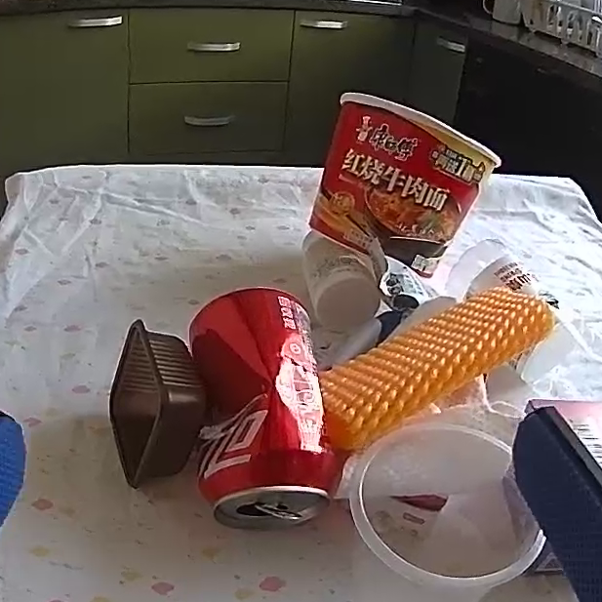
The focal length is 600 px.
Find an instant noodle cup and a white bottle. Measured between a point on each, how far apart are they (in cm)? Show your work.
Instant noodle cup: at (403, 177), depth ≈ 40.0 cm
White bottle: at (343, 291), depth ≈ 39.6 cm
Gap in the image plane ≈ 8.8 cm
Depth gap = 40.0 − 39.6 = 0.4 cm
Straight-line distance = √(gap in the image plane² + depth gap²) = √(8.8² + 0.4²) = 8.8 cm
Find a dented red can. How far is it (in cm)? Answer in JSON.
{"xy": [267, 466], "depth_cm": 24.0}
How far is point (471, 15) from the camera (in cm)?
162.1
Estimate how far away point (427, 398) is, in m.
0.270
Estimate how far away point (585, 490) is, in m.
0.081
